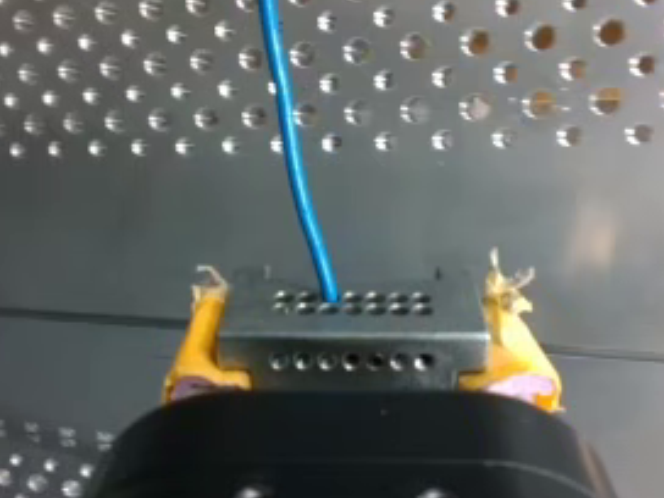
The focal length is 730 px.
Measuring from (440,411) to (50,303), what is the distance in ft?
0.89

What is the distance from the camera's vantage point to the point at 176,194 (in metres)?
0.28

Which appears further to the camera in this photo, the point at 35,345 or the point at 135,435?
the point at 35,345

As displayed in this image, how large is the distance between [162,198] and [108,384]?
0.09 metres

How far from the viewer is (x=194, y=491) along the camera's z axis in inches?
2.95

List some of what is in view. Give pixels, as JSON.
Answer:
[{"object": "blue cable", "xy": [291, 155]}]

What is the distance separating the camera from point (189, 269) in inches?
11.37

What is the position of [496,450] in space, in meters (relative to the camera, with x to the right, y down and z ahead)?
(0.018, 0.022, 0.078)

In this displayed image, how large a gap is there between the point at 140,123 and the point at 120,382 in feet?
0.36

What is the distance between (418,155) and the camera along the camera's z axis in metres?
0.25

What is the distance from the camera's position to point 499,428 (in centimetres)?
8.1

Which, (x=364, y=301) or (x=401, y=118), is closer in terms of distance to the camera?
(x=364, y=301)

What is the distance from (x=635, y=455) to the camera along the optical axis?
9.34 inches

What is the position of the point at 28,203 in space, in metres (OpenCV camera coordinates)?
(-0.128, -0.019, 0.313)

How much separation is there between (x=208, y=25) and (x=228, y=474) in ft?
0.72

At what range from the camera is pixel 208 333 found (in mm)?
125

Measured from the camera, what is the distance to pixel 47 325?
321 mm

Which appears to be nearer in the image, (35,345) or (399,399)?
(399,399)
